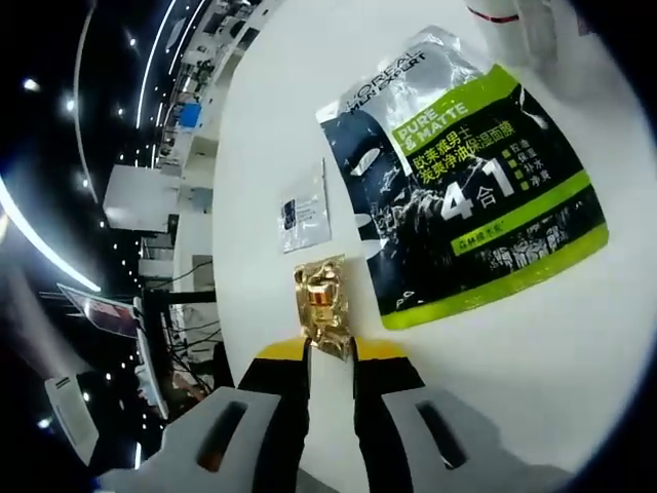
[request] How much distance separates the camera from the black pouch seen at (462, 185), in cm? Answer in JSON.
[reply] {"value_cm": 7.9}
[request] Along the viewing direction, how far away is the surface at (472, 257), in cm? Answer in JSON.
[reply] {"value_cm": 7.6}
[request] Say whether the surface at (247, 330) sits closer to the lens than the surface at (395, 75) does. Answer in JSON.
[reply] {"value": false}
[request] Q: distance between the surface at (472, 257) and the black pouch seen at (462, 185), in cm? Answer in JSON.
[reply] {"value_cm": 3.1}
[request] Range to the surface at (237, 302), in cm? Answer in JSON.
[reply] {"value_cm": 28.5}
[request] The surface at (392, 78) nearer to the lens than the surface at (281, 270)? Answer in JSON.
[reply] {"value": true}
